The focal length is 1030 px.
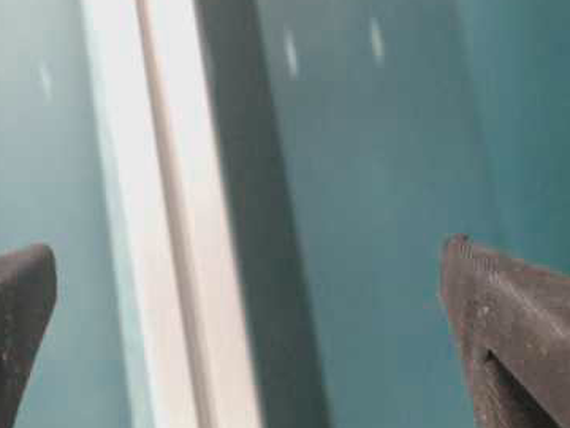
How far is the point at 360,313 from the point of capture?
0.35 m

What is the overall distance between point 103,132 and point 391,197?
0.10 m

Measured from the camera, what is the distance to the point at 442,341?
0.35m

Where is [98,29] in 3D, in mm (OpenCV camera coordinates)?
(-65, -65, 361)

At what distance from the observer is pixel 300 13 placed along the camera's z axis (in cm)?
36.9

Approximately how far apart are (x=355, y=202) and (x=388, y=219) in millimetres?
13

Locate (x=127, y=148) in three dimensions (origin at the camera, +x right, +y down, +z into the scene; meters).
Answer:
(-0.054, -0.023, 0.353)

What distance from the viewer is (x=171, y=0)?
0.37 metres

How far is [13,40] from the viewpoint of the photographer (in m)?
0.36

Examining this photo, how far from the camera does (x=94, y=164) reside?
35.6 centimetres

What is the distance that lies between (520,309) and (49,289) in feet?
0.22

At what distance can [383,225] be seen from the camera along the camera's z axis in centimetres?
35.6

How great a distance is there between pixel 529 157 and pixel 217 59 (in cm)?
11.3

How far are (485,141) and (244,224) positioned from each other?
0.09 meters

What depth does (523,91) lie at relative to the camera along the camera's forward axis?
1.194 ft

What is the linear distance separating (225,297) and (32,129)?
9.0 centimetres

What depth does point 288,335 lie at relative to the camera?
0.35 m

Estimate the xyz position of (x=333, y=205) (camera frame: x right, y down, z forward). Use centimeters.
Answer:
(1.7, -0.3, 35.7)
